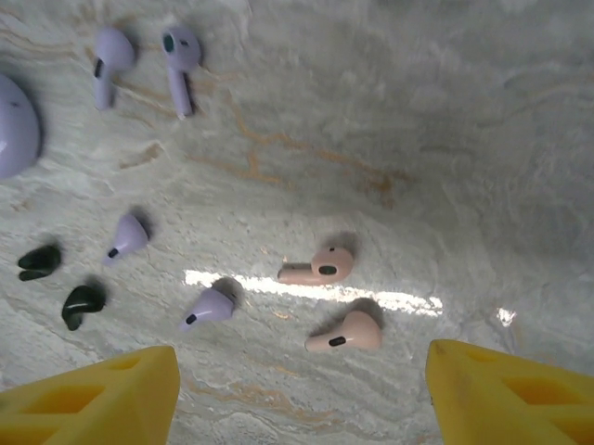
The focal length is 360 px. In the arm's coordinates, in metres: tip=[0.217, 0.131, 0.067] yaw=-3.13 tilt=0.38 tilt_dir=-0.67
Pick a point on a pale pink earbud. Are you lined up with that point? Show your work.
Pale pink earbud: at (332, 263)
Where the gripper would land: (342, 282)
Error right in the picture ≈ -0.001 m
Error up in the picture ≈ 0.013 m
Picture right, in the arm's axes = (cos(yaw), sin(yaw)) = (cos(-3.13), sin(-3.13)) = (-1.000, -0.012)
Picture up, in the arm's axes = (-sin(yaw), cos(yaw)) = (0.012, -1.000)
Move = error right × picture right + error up × picture up = -0.001 × (-1.000, -0.012) + 0.013 × (0.012, -1.000) = (0.001, -0.013) m
Goal = tip + move = (0.217, 0.131) + (0.001, -0.013) = (0.218, 0.118) m
Distance to move = √(0.001² + (-0.013)²) = 0.013 m
Lined up (within 0.02 m)? 0.013 < 0.02, so yes
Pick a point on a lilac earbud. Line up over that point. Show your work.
Lilac earbud: at (114, 51)
Where the gripper would land: (342, 282)
Error right in the picture ≈ -0.085 m
Error up in the picture ≈ 0.091 m
Picture right, in the arm's axes = (cos(yaw), sin(yaw)) = (cos(-3.13), sin(-3.13)) = (-1.000, -0.012)
Picture up, in the arm's axes = (-sin(yaw), cos(yaw)) = (0.012, -1.000)
Move = error right × picture right + error up × picture up = -0.085 × (-1.000, -0.012) + 0.091 × (0.012, -1.000) = (0.086, -0.090) m
Goal = tip + move = (0.217, 0.131) + (0.086, -0.090) = (0.303, 0.041) m
Distance to move = √(0.086² + (-0.090)²) = 0.124 m
Lined up before the move (within 0.02 m)? 0.124 ≥ 0.02, so no
